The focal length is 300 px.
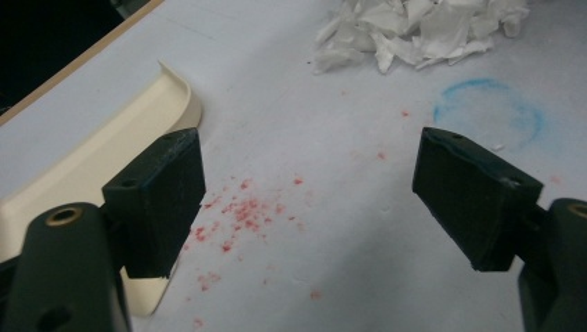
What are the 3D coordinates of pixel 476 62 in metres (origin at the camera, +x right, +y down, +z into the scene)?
(0.102, -0.058, 0.166)

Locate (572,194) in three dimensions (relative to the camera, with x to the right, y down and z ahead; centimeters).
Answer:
(11.0, 1.1, 11.7)

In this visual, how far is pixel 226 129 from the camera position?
0.670 feet

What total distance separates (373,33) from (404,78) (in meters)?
0.051

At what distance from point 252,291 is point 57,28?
5.727ft

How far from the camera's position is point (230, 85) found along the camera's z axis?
0.231m

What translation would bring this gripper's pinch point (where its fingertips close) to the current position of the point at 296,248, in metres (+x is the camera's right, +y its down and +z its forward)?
(-0.003, 0.044, 0.035)

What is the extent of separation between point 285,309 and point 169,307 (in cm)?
6.1

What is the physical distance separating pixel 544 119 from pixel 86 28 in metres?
1.772

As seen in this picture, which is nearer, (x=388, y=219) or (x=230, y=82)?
(x=388, y=219)

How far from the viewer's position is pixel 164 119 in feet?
0.758

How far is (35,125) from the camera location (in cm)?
30.5

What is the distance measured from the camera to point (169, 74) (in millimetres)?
243

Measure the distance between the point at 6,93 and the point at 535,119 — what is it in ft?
6.493

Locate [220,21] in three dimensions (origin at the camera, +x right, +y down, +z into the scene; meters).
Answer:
(-0.072, -0.143, 0.294)

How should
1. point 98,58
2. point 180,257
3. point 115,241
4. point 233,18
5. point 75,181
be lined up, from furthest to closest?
point 98,58, point 233,18, point 75,181, point 180,257, point 115,241

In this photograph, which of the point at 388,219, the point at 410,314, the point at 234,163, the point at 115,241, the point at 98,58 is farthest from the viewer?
the point at 98,58

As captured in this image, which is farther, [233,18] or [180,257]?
[233,18]

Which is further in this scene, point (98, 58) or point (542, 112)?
point (98, 58)

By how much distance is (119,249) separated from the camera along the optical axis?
74mm

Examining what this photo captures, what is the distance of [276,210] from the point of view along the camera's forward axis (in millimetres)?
157

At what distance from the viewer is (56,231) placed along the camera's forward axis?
6.6 centimetres

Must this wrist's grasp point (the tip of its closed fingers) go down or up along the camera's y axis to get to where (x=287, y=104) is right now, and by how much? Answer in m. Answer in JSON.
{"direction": "up", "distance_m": 0.036}

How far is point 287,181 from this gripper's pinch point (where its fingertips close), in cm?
5.9

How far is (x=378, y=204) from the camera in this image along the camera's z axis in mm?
141

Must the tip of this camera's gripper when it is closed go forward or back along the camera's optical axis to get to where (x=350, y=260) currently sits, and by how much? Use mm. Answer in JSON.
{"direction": "forward", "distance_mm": 24}

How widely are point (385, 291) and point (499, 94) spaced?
0.373 feet
